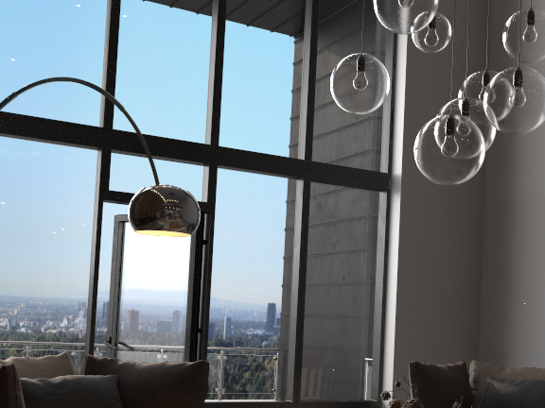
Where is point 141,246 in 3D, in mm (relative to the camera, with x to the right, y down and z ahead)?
(-1085, 357, 6981)

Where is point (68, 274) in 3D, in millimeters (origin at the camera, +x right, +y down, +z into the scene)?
(-1505, 529, 6240)

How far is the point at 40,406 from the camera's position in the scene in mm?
4164

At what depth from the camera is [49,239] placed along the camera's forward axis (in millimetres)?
6211

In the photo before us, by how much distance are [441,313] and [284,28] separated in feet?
9.41

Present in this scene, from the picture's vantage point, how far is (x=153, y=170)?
12.7 feet

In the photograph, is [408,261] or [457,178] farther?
[408,261]

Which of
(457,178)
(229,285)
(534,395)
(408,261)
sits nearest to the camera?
(457,178)

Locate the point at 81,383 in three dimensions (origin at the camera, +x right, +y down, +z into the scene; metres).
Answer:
(-1.00, 0.95, 4.39)

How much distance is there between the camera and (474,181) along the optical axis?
25.3 feet

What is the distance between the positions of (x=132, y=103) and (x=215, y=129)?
0.67 metres

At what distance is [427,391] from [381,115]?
284 cm

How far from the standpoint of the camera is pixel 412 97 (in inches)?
295

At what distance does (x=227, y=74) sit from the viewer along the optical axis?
7.00 metres

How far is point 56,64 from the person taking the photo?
6382 mm

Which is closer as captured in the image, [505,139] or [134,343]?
[134,343]

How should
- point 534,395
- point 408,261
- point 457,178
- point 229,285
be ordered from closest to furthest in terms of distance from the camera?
point 457,178
point 534,395
point 229,285
point 408,261

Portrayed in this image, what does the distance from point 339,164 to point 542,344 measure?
7.72 feet

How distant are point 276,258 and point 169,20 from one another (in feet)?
6.89

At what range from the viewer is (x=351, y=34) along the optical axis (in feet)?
24.9

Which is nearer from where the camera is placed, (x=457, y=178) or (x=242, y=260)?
(x=457, y=178)

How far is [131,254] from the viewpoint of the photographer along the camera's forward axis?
7.02 meters

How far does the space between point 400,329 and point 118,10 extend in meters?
3.49
